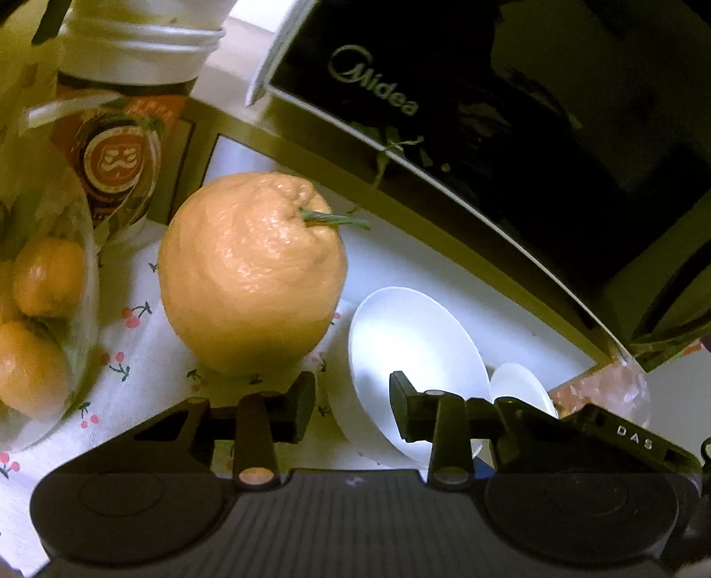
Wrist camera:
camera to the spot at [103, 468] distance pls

Looks like 5.0 cm.

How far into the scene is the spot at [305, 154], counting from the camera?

About 17.7 cm.

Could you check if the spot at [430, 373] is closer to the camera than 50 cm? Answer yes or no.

yes

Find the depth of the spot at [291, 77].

Looks like 10.2 cm.

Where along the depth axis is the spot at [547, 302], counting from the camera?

25.6 cm or so.

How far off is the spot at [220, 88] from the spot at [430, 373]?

Close to 23.0 cm.

